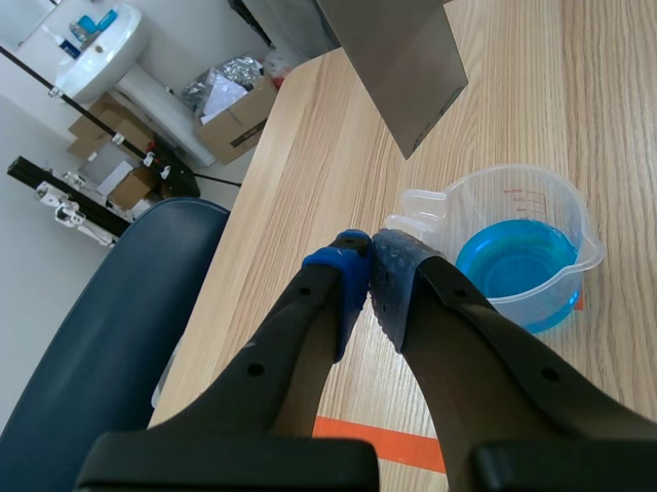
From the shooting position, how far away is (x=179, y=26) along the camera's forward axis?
2.030 metres

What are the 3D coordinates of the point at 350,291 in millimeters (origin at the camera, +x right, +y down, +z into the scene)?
(5, 10, 108)

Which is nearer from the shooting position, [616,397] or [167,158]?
[616,397]

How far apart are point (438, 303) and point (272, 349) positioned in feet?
0.127

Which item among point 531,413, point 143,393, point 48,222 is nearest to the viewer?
point 531,413

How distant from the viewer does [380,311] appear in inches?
4.88

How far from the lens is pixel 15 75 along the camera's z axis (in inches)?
76.00

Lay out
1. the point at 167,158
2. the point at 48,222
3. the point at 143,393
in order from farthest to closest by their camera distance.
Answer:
the point at 167,158
the point at 48,222
the point at 143,393

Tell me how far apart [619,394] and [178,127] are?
2275 mm

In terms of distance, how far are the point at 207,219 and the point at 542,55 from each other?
0.428 meters

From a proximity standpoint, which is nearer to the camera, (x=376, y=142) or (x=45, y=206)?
(x=376, y=142)

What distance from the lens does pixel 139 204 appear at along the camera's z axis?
201.1 cm

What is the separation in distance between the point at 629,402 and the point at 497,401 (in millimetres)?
222

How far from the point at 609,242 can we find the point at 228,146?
205.5cm

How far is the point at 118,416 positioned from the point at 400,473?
365 mm

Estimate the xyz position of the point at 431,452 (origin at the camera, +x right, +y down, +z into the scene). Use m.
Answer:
(0.067, 0.134, 0.269)

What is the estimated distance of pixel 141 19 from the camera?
5.848ft

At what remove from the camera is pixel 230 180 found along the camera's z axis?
2.109 metres

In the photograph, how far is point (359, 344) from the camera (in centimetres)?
34.0

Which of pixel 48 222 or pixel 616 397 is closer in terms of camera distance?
pixel 616 397

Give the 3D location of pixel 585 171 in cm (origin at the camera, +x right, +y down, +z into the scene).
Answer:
(19.7, -6.4, 31.1)

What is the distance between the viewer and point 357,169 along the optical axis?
45.5 centimetres

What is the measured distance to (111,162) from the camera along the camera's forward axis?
6.936 ft
